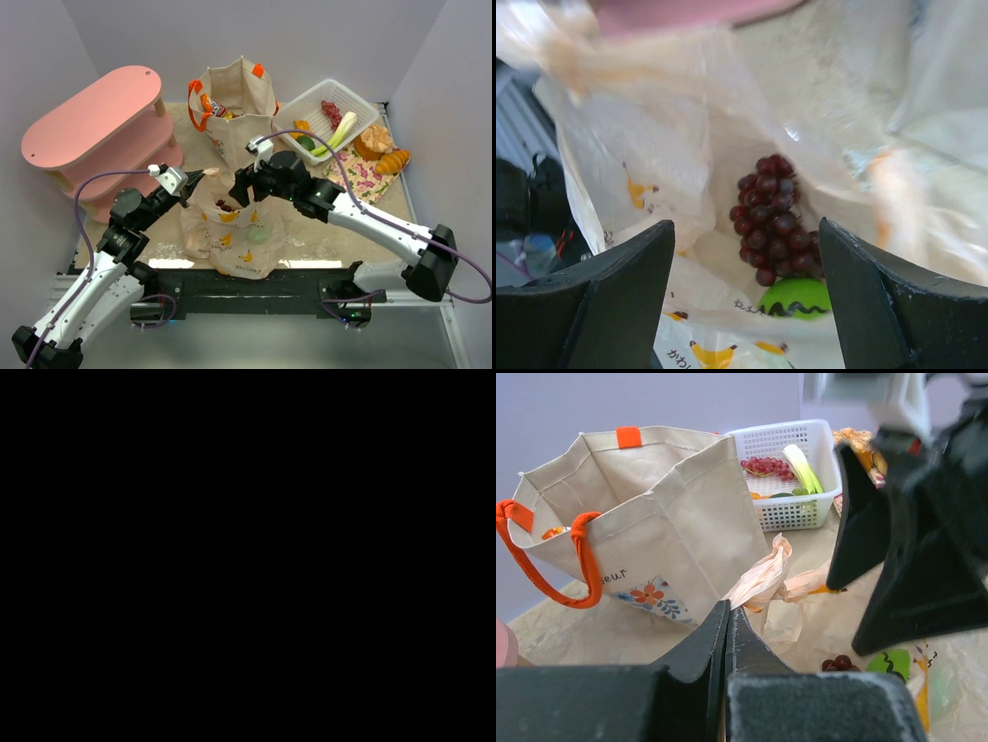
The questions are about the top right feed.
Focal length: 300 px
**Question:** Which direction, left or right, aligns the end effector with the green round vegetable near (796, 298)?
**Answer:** Should be right.

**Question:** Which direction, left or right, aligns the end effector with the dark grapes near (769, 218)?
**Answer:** Should be right.

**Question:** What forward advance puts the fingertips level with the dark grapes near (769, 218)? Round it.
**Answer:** Roughly 0.08 meters ahead of the tips.

